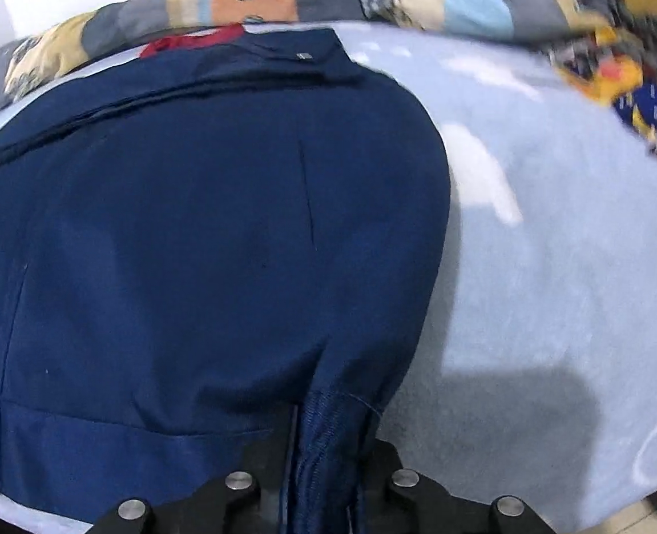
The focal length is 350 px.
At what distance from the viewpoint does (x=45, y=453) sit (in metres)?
0.099

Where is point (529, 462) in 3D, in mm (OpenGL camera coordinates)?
(81, -72, -105)

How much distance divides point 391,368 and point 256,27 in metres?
0.659

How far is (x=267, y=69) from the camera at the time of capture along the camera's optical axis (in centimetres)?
29.5

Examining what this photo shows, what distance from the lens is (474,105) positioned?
273 millimetres

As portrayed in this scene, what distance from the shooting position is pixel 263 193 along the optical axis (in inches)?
6.84

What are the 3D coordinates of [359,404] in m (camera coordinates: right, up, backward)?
(0.010, -0.040, -0.099)

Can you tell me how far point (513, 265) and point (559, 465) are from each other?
0.094m

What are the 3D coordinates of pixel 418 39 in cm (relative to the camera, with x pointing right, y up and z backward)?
(14.1, 36.1, -45.6)

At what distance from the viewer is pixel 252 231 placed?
15.8cm

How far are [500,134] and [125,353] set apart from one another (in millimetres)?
281

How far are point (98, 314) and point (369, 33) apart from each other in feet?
1.799

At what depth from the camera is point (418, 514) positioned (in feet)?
0.190

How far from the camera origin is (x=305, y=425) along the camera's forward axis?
9.3cm

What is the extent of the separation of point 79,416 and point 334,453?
0.113 metres

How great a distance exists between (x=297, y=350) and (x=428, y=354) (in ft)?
0.167

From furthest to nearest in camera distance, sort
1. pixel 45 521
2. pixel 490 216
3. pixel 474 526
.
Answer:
pixel 490 216 > pixel 45 521 > pixel 474 526

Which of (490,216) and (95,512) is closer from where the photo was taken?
(95,512)

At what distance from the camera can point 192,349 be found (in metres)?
0.125

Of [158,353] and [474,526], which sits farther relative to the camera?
[158,353]

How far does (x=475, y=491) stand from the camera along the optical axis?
0.100 m

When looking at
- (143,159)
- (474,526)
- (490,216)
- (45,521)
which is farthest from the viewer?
(143,159)
